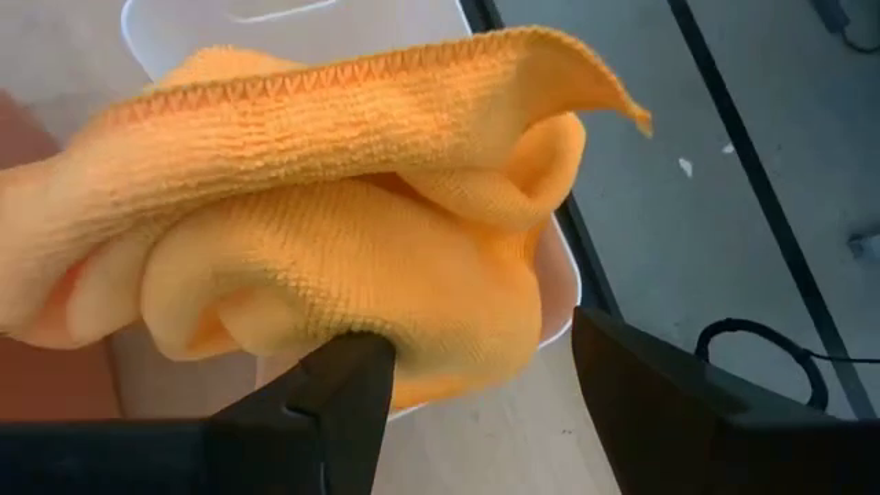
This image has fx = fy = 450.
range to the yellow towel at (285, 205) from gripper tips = 5.4 centimeters
